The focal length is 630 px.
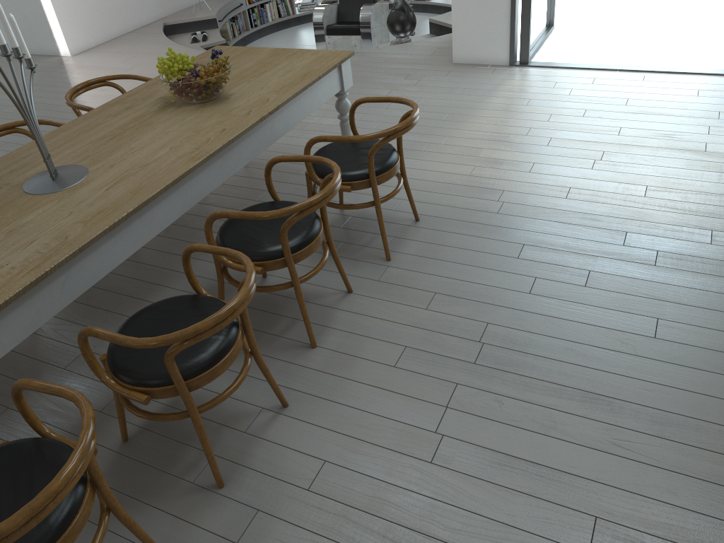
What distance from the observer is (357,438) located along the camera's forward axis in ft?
7.74

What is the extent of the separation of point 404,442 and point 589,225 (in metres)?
1.70

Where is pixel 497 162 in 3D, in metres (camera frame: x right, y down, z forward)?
(0.88, -0.58, 4.05)

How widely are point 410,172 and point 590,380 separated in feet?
6.52

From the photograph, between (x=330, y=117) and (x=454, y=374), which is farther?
(x=330, y=117)

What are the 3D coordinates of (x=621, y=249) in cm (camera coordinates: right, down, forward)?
(131, -2, 315)

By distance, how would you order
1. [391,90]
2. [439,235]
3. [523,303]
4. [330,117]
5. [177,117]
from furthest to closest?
[391,90]
[330,117]
[439,235]
[177,117]
[523,303]

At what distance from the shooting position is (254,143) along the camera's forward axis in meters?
3.04

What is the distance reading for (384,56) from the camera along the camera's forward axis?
20.1ft

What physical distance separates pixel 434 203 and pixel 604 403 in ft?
5.49

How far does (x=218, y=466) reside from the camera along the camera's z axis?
7.60 ft

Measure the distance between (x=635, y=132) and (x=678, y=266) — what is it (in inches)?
60.1

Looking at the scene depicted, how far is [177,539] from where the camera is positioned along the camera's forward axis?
6.86 feet

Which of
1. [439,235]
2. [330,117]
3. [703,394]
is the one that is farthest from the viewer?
[330,117]

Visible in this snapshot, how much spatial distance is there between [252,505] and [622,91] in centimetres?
412

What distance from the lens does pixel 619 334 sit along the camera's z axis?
105 inches

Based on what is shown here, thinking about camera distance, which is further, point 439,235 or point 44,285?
point 439,235

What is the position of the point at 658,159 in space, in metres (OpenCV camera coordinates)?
(1.83, -0.58, 3.87)

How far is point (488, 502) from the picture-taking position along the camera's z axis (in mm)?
2081

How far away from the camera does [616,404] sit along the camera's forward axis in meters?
2.36

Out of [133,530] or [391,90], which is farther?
[391,90]

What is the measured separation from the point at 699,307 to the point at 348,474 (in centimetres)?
170

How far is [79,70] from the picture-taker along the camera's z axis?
6.87 meters
